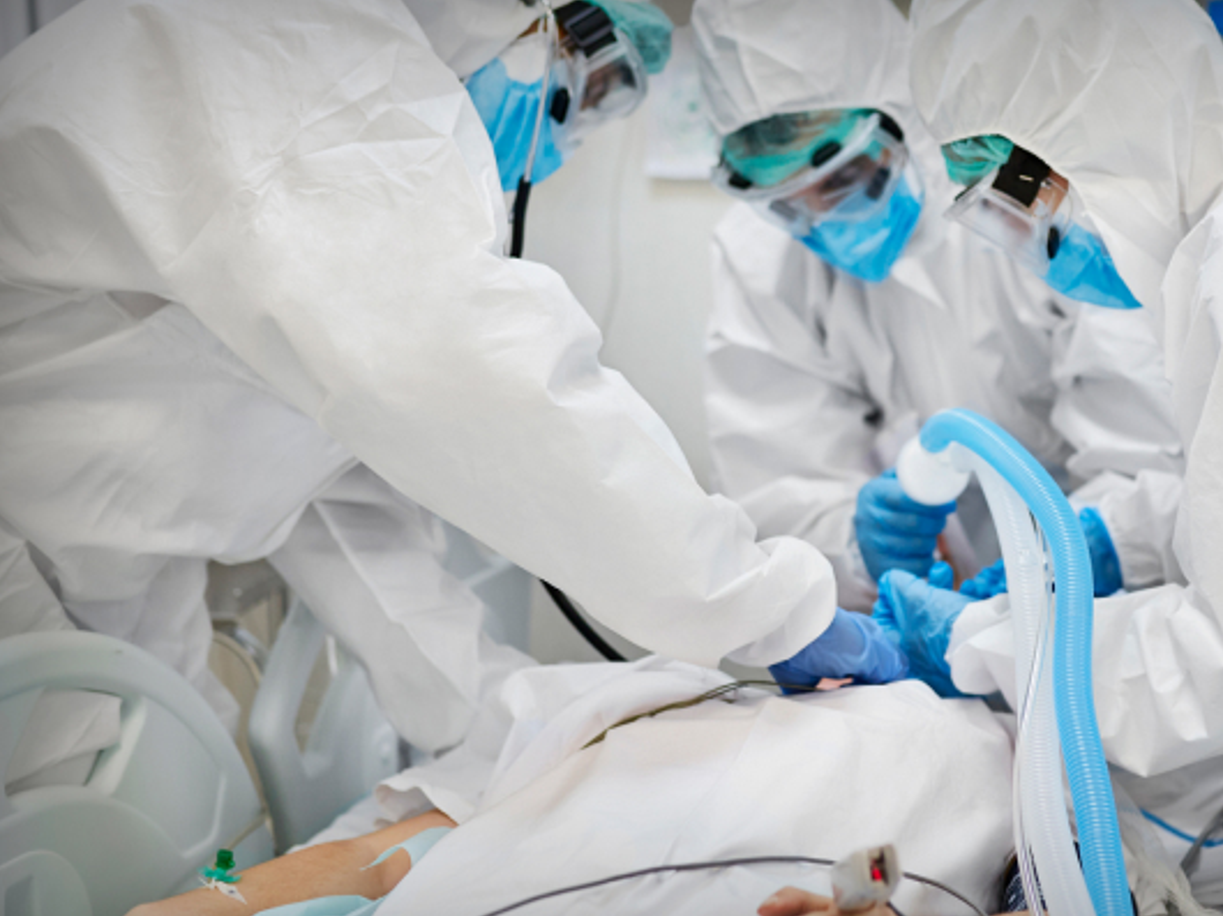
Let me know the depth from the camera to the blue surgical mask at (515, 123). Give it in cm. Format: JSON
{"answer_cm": 136.7}

